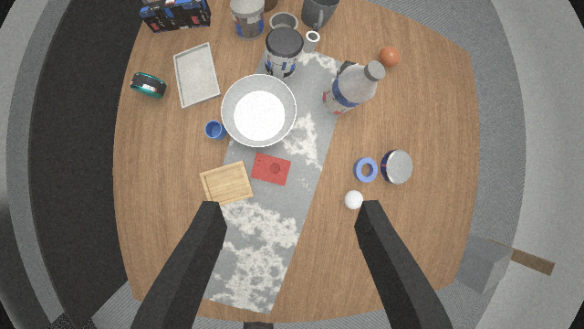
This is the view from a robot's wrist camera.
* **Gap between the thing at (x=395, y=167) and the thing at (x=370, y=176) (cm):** 1.7
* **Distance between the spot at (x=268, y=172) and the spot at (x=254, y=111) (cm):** 13.1
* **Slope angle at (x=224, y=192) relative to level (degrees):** 0
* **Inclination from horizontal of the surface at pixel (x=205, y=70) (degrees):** 0
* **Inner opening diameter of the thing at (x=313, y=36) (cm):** 2.1
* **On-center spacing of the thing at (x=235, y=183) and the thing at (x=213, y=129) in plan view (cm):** 11.2
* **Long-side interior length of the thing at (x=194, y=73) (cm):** 13.3
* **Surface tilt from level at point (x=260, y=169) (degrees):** 0
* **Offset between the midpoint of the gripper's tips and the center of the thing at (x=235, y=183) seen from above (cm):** 9.9
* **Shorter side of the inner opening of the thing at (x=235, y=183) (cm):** 6.2
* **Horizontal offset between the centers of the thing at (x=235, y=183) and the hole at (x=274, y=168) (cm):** 10.7
